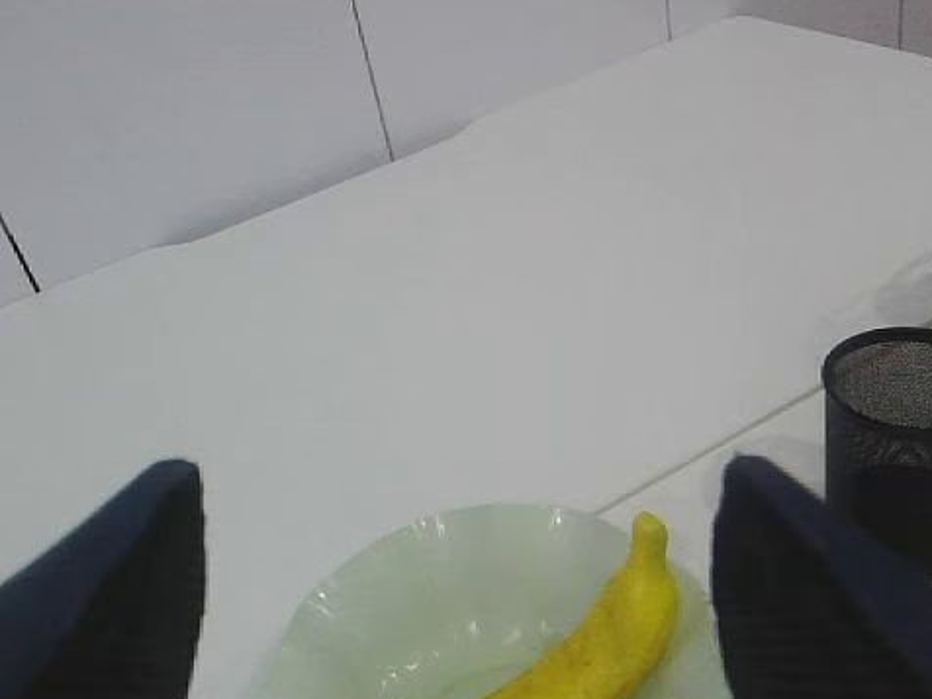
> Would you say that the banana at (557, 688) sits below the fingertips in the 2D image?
Yes.
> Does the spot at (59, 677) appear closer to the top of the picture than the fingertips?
No.
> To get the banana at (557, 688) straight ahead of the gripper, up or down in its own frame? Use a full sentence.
To aim directly at the banana at (557, 688), the end effector must shift, in its own frame, down.
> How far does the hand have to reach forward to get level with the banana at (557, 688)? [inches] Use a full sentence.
Only counting the approach direction, the banana at (557, 688) is forward of the fingertip plane by 9.8 inches.
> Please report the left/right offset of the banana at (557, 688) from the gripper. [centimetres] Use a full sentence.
Compared with the fingertips, the banana at (557, 688) sits off to the side by 5.0 centimetres right.
